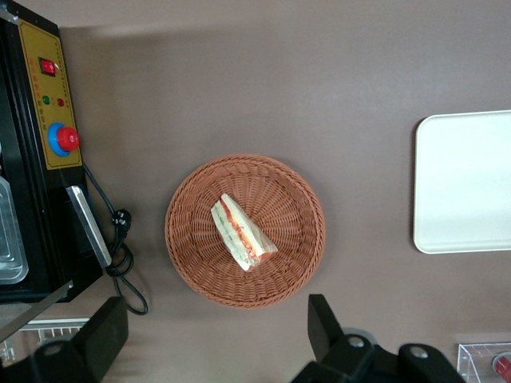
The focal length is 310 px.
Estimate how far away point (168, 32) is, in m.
0.56
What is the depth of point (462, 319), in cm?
63.7
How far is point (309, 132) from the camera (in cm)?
58.3
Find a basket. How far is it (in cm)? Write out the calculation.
Position in the image: (272, 193)
Opposite edges: (165, 231), (324, 231)
Size in the image = 324 - 165 = 159 px
Physical size: about 29.1 cm
Depth = focal length * physical size / size in the image = 310 * 29.1 / 159 = 56.7 cm
